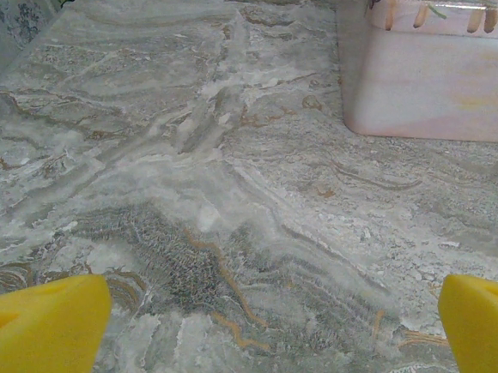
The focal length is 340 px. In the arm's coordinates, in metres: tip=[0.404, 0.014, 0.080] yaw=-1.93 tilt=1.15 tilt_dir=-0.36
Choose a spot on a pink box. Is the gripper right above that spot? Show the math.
Pink box: pixel (439, 36)
Where the gripper would land: (274, 347)
Offset right in the image ≈ 0.078 m
Offset up in the image ≈ 0.115 m
Image right, in the arm's axes = (cos(yaw), sin(yaw)) = (cos(-1.93), sin(-1.93)) = (-0.352, -0.936)
Image up, in the arm's axes = (-sin(yaw), cos(yaw)) = (0.936, -0.352)
Move = offset right * image right + offset up * image up = 0.078 * (-0.352, -0.936) + 0.115 * (0.936, -0.352) = (0.080, -0.113) m
Goal = tip + move = (0.404, 0.014) + (0.080, -0.113) = (0.484, -0.099) m
Distance to move = sqrt(0.080^2 + (-0.113)^2) = 0.138 m
Lined up (within 0.02 m)? 0.138 >= 0.02, so no
